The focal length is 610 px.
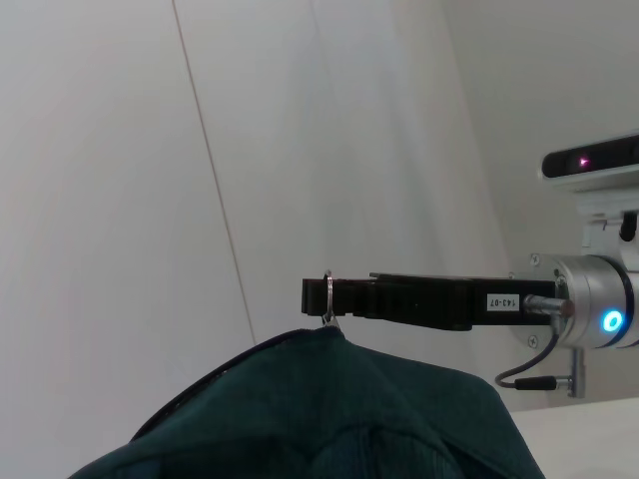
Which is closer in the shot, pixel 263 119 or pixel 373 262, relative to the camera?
pixel 263 119

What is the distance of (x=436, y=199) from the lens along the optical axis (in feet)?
4.20

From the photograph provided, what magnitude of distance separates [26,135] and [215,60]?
306mm

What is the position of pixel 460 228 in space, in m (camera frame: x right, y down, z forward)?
(0.330, -0.032, 1.362)

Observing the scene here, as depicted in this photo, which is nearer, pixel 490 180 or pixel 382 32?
pixel 382 32

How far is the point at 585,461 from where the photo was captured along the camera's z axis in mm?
602

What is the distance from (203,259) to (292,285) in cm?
15.7

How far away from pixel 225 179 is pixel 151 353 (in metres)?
0.24

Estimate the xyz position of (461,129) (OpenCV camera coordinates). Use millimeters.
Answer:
(374, -285, 1536)

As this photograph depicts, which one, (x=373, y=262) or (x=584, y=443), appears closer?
(x=584, y=443)

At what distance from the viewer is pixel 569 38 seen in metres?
1.50

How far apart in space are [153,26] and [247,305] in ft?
1.11

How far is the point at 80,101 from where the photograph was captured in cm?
59.1

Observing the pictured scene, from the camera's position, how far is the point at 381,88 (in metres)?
1.18

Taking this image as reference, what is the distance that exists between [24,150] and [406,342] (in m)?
0.68

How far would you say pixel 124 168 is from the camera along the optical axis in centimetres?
61.4

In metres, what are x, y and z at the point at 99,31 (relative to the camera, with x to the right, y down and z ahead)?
(-0.220, -0.218, 0.633)

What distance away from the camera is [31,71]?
55.4cm

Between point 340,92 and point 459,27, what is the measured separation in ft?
2.50

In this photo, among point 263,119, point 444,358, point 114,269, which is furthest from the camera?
point 444,358

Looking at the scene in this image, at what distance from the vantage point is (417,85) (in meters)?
1.35

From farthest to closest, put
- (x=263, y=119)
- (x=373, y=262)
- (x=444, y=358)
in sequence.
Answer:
(x=444, y=358) > (x=373, y=262) > (x=263, y=119)

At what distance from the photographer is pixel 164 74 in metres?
0.69
